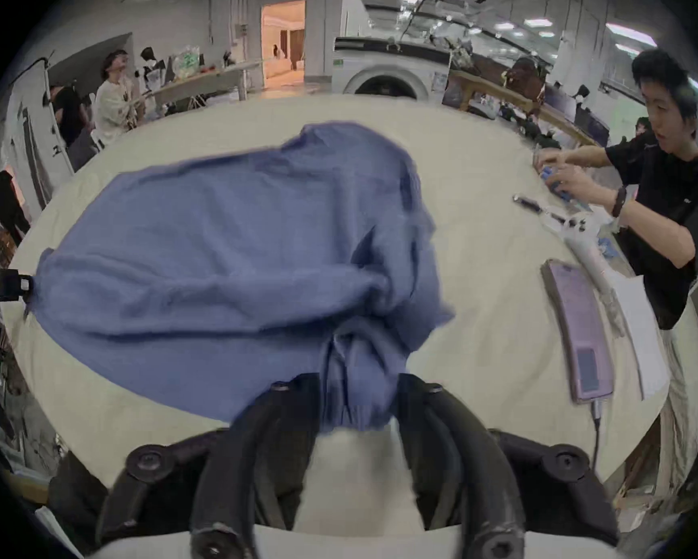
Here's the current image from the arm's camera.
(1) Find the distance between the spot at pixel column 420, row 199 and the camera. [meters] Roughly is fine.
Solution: roughly 0.23 meters
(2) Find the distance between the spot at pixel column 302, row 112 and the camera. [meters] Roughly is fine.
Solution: roughly 0.49 meters
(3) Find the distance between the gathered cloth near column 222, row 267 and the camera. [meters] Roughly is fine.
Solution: roughly 0.17 meters
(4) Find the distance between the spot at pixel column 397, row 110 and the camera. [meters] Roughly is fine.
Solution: roughly 0.54 meters
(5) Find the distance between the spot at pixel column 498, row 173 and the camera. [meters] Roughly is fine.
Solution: roughly 0.33 meters
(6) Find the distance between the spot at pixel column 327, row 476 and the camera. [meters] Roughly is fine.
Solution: roughly 0.10 meters
